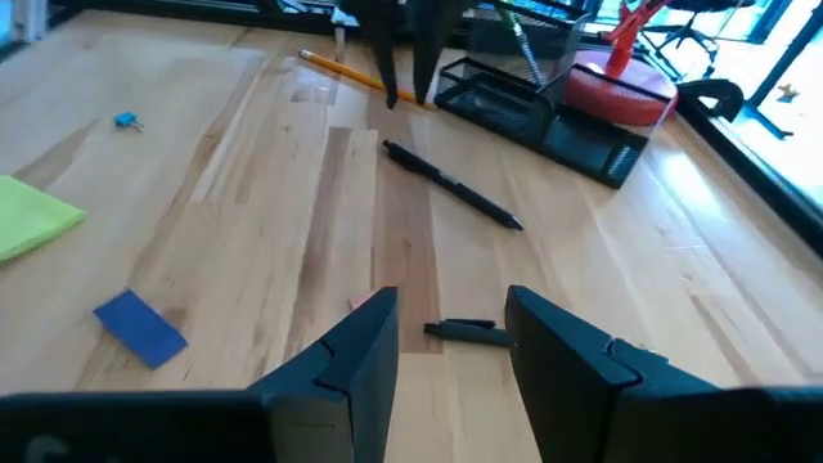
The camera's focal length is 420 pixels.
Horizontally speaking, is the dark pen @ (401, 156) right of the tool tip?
no
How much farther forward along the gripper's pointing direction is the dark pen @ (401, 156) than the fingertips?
262mm
